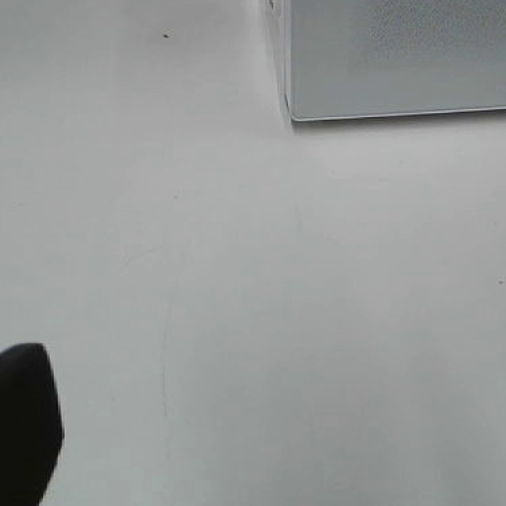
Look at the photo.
1. Determine whether the microwave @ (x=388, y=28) is within 20 cm of the end-effector fingertips. Format: JSON
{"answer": false}
